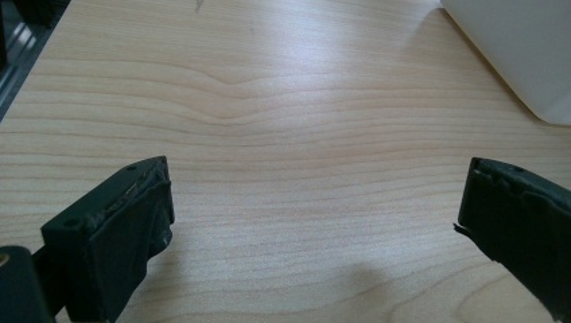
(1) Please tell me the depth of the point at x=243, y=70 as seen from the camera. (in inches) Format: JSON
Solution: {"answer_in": 6.5}
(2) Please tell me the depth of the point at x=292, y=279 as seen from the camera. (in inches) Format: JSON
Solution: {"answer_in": 4.2}
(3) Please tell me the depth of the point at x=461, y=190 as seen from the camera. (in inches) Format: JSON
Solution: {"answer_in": 5.7}
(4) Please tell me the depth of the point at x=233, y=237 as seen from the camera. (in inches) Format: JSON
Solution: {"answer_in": 4.4}
